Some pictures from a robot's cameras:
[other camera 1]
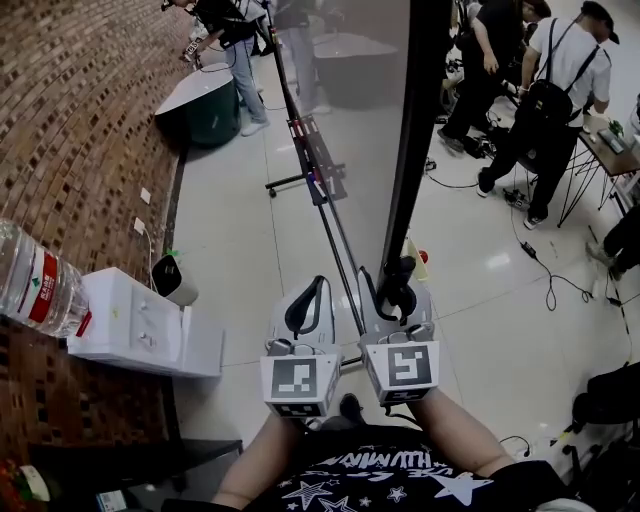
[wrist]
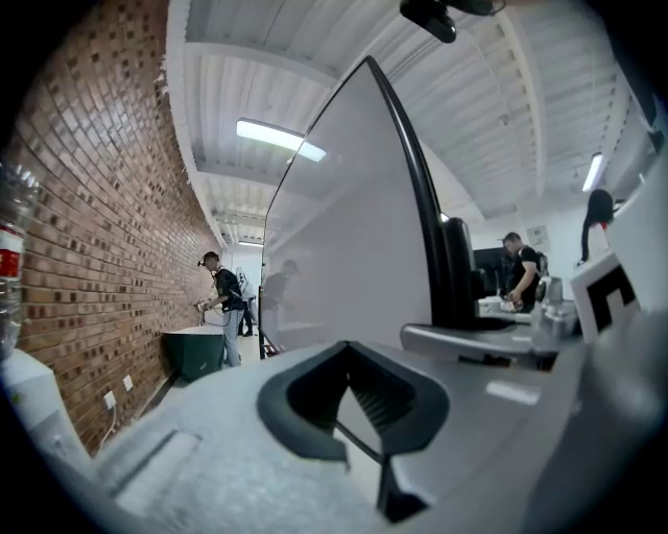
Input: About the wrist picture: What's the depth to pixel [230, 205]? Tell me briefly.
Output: The depth is 2.68 metres.
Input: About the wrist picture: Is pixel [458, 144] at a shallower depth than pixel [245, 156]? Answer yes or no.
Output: Yes.
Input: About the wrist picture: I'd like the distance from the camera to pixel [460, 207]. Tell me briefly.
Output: 2.45 metres or so.
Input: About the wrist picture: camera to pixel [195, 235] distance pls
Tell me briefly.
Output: Maybe 1.80 metres.
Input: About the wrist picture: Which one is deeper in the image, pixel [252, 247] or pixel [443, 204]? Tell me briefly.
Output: Pixel [252, 247] is the more distant one.
